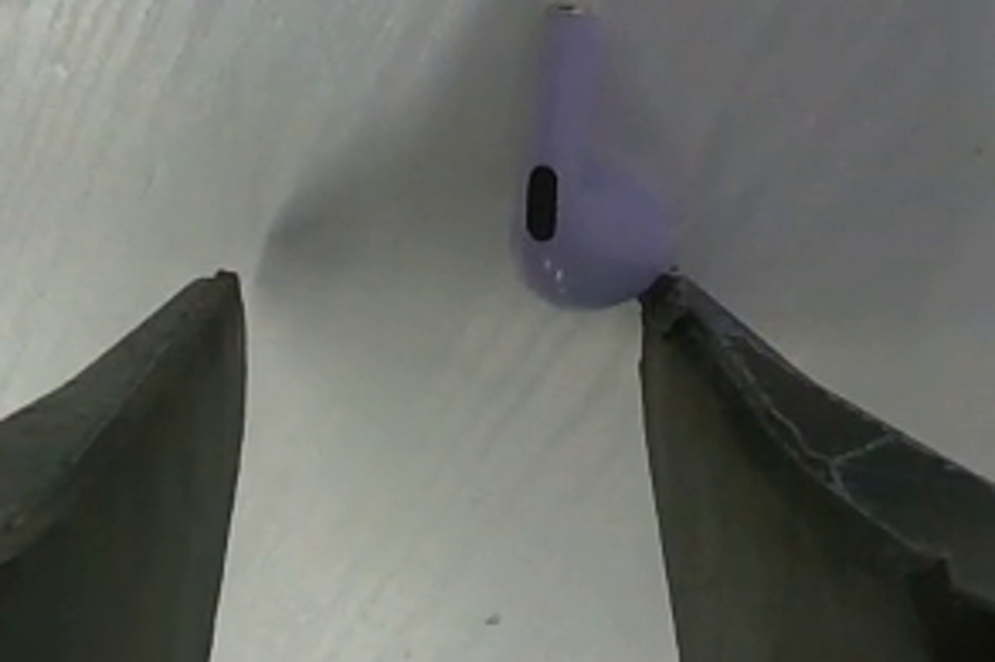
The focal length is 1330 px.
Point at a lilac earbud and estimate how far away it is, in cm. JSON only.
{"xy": [589, 235], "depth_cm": 14.7}
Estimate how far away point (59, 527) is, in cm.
8.0
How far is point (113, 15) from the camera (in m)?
0.148
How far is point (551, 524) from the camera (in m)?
0.166
